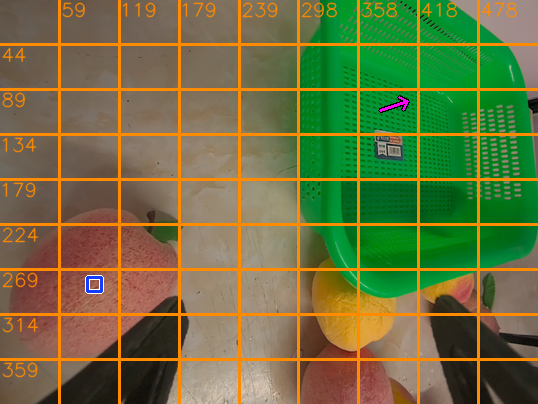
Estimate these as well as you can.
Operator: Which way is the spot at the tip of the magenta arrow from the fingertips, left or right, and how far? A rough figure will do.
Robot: Right 144 millimeters.
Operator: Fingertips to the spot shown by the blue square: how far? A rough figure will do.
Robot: 105 millimeters.
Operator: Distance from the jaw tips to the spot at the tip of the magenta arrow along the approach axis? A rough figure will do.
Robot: 308 millimeters.
